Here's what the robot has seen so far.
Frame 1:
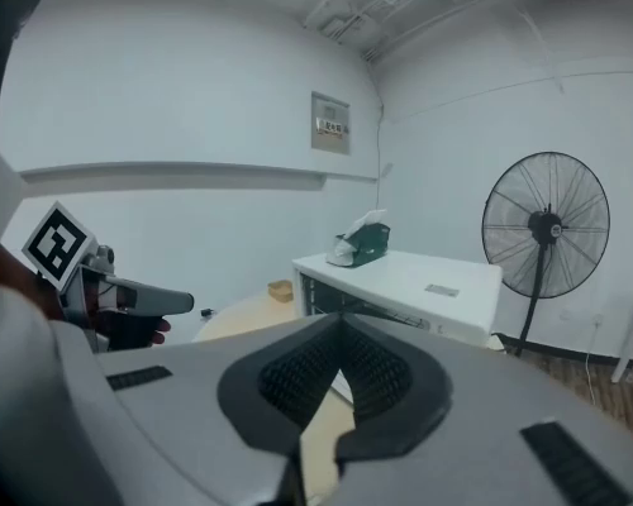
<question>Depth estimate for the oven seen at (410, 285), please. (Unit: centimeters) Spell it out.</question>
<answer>twenty-nine centimetres</answer>
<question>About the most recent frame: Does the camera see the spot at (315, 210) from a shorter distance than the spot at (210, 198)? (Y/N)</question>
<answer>N</answer>
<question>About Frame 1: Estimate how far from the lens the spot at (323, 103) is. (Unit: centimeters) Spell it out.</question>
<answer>one hundred forty-five centimetres</answer>
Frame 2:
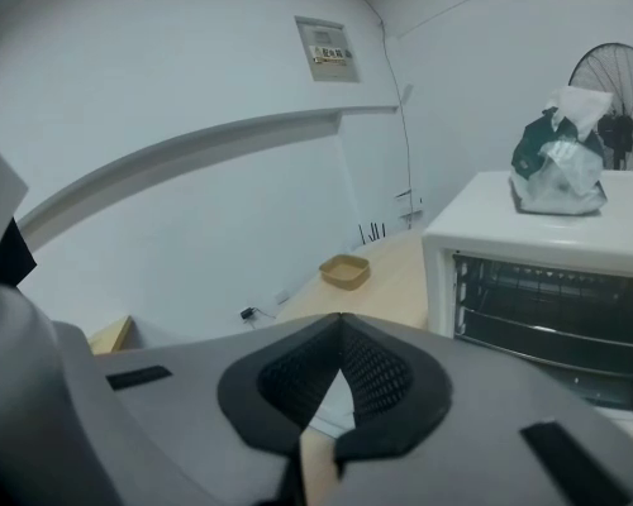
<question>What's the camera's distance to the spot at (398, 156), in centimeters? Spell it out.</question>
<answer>one hundred forty-three centimetres</answer>
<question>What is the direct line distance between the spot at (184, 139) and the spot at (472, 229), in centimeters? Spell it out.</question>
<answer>one hundred twenty-one centimetres</answer>
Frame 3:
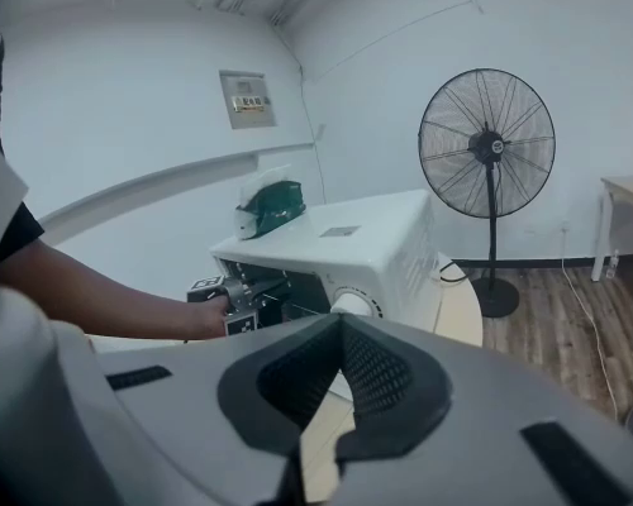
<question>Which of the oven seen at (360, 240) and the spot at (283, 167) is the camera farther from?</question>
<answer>the spot at (283, 167)</answer>
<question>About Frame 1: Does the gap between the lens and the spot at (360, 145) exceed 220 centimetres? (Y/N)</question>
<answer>N</answer>
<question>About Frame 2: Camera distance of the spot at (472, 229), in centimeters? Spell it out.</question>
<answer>thirteen centimetres</answer>
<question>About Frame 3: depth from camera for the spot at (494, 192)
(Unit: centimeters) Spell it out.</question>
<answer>seventy-four centimetres</answer>
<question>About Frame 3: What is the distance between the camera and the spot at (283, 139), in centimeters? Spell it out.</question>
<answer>one hundred fifty-six centimetres</answer>
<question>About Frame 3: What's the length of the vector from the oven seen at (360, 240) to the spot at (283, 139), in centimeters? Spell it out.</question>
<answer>one hundred seventy-four centimetres</answer>
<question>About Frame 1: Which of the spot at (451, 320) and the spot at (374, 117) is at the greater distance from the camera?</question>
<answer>the spot at (374, 117)</answer>
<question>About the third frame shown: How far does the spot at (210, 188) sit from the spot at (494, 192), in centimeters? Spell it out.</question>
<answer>one hundred ninety-two centimetres</answer>
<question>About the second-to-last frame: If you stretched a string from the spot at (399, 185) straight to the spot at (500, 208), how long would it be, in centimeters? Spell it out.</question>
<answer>one hundred fifty-eight centimetres</answer>
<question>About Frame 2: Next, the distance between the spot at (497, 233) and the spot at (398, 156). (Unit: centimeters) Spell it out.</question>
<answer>one hundred sixty-five centimetres</answer>
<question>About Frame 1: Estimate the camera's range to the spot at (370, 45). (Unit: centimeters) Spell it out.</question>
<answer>one hundred thirty-five centimetres</answer>
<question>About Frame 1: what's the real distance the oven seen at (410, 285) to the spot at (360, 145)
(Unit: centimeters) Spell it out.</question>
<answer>one hundred eighty-five centimetres</answer>
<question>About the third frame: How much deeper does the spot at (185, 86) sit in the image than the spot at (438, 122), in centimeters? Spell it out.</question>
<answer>twenty-nine centimetres</answer>
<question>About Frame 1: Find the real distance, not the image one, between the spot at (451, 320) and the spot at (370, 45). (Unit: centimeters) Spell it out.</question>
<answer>two hundred seventy centimetres</answer>
